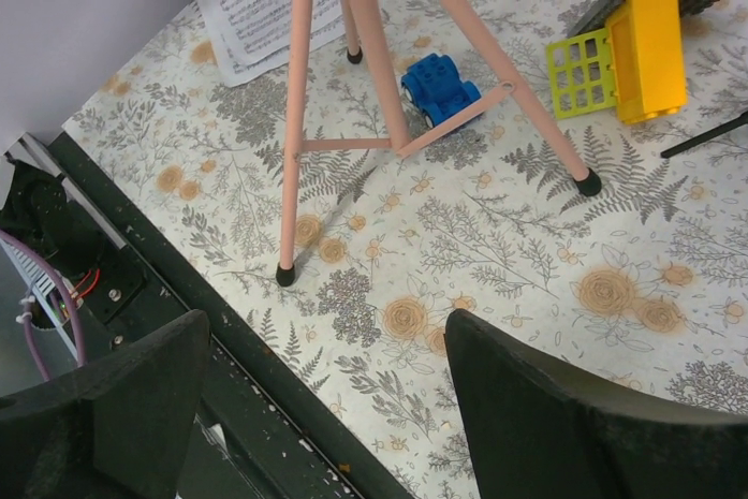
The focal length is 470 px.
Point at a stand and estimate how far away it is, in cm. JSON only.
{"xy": [364, 29], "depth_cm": 34.1}
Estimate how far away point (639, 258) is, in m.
0.394
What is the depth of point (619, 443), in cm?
6.0
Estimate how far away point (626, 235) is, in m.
0.404
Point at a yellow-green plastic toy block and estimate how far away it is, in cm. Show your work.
Position in the image: (580, 56)
Opposite edges: (576, 37), (587, 112)
Size in the image = √((587 - 576)² + (112 - 37)²) = 76 px
Actual size ≈ 7.2 cm
Depth = focal length · actual size / size in the image = 470 · 7.2 / 76 = 44.5 cm
